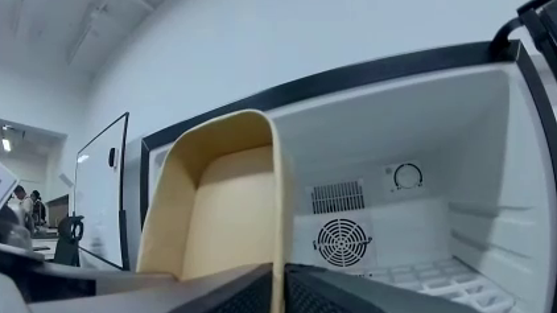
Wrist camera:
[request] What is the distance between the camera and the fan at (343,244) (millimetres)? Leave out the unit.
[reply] 312
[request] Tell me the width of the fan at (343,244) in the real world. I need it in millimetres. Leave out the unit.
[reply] 85
